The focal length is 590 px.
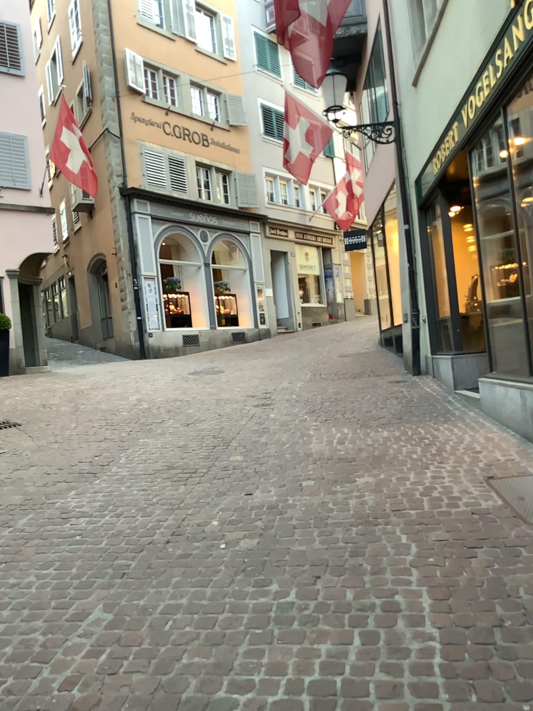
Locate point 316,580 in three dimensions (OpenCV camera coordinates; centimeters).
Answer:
(23, 107, 270)

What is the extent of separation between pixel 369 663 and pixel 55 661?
3.97 ft

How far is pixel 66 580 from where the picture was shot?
9.81 feet

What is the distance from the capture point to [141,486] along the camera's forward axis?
4.49 meters

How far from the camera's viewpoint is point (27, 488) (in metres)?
4.62

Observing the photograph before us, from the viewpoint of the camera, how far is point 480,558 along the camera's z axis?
2738 millimetres

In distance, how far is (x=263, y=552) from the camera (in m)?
3.06

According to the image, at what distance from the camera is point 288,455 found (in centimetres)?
495

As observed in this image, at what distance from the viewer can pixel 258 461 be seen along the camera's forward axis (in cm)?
489

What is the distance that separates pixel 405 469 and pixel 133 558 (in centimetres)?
201

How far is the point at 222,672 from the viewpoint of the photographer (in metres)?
2.12

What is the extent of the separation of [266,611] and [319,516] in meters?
1.06

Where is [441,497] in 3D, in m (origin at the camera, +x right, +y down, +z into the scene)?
(1.07, 0.91, 3.58)

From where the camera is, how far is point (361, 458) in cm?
461

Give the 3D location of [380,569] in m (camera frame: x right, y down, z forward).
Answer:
(0.53, 1.03, 2.73)

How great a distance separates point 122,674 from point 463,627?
50.6 inches
